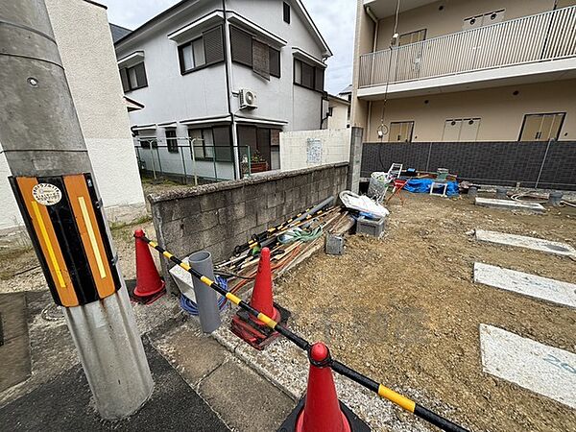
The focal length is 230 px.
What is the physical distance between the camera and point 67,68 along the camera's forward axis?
3.90 m

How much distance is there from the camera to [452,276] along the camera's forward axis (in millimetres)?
3207

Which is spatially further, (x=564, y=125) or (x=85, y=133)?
(x=564, y=125)

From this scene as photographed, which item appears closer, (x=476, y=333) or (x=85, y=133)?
(x=476, y=333)

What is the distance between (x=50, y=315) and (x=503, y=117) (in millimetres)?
13104

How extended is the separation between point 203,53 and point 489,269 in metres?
10.3

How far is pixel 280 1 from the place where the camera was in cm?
965

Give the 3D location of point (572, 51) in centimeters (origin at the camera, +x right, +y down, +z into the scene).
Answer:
(812, -470, 670)

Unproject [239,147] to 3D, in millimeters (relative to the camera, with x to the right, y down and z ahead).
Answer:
(-1786, -2528, 8648)

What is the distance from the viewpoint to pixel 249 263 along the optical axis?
3.12m

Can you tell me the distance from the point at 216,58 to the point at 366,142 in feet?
23.7

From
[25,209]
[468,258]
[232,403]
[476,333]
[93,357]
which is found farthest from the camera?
[468,258]

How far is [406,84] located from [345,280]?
9046 millimetres

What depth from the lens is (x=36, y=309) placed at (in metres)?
2.54

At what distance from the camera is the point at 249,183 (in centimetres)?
334

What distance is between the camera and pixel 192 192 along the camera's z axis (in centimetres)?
255

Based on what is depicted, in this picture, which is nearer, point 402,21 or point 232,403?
point 232,403

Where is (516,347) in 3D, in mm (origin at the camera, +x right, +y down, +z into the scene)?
(2046, 1171, 2098)

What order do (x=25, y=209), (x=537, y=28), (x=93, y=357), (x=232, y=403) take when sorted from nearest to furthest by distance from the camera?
(x=25, y=209) → (x=93, y=357) → (x=232, y=403) → (x=537, y=28)

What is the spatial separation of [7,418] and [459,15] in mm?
14349

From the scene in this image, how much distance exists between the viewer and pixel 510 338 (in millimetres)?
2186

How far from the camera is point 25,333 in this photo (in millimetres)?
2236

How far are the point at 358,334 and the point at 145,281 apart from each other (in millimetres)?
2349
